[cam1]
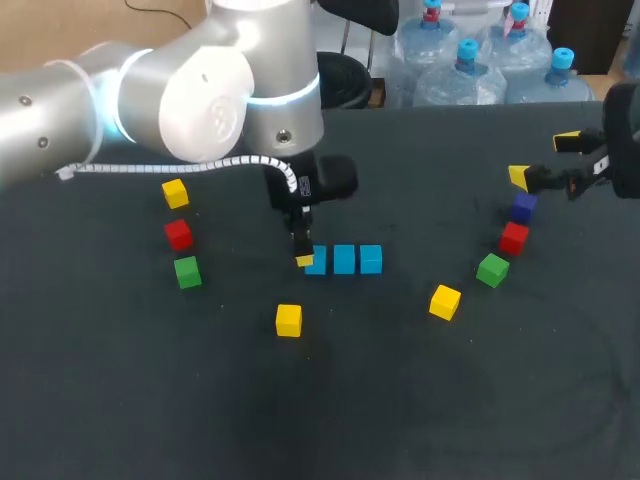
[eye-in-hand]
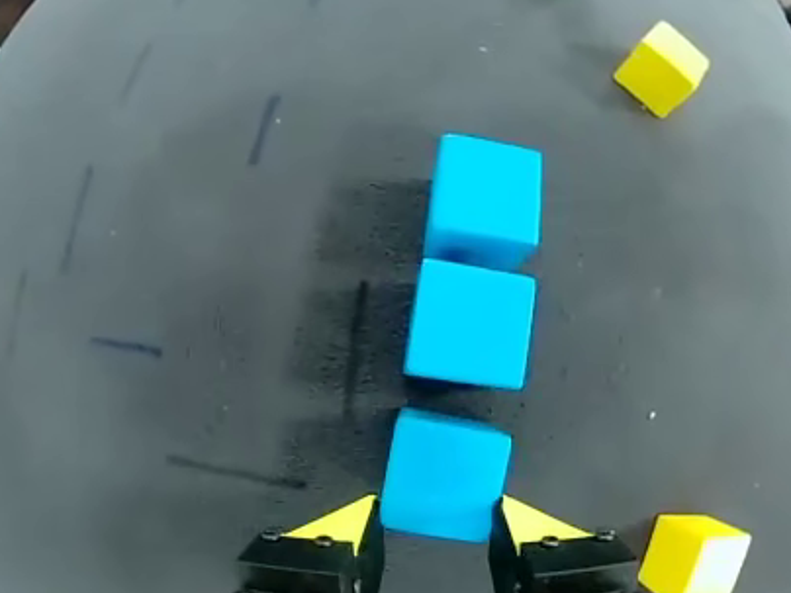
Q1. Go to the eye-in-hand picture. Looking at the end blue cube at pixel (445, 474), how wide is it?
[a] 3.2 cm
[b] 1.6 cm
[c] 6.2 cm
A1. [a] 3.2 cm

